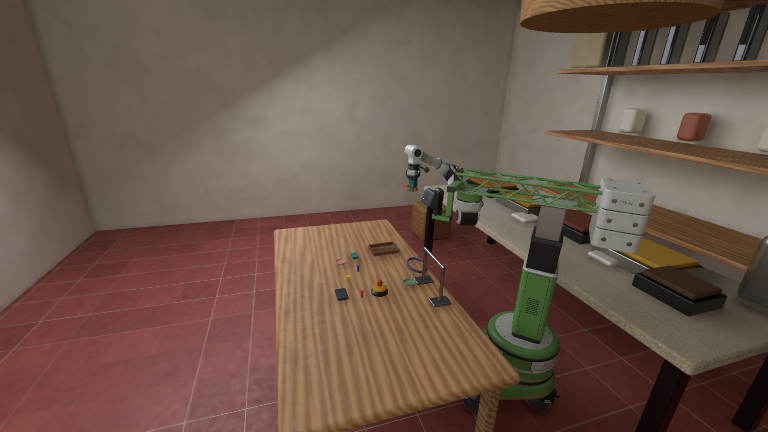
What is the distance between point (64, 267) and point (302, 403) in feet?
12.333

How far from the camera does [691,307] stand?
1.644 metres

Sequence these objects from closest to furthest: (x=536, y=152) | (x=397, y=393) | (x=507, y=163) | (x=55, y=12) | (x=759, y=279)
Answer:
1. (x=397, y=393)
2. (x=759, y=279)
3. (x=55, y=12)
4. (x=536, y=152)
5. (x=507, y=163)

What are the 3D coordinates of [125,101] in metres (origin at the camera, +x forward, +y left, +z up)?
(3.930, 2.995, 1.327)

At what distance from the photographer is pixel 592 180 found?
3287 mm

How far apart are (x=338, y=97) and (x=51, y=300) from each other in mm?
3663

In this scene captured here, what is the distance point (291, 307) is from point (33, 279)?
3.209 meters

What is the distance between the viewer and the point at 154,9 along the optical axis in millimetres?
3722

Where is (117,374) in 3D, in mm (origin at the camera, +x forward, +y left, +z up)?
(2219, 1743, -1037)

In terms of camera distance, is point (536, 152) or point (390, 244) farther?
point (536, 152)

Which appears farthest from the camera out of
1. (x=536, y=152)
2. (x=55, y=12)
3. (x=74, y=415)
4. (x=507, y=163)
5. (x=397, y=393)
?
(x=507, y=163)

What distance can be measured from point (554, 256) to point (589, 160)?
2.062 metres

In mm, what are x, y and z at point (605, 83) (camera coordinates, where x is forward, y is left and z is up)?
(3001, -1959, 1172)

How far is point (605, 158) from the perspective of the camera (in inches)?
123.52

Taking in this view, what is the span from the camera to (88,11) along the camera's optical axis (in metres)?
3.569

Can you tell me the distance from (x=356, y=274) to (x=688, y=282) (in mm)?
1747

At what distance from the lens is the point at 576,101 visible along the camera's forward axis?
411.9 centimetres

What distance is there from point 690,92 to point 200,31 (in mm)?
4737

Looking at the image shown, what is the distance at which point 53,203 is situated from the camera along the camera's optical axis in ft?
11.638

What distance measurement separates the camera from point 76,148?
394.7 centimetres

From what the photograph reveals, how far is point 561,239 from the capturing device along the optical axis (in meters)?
1.682

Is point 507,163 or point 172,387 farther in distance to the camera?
point 507,163

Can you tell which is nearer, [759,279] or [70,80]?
[759,279]
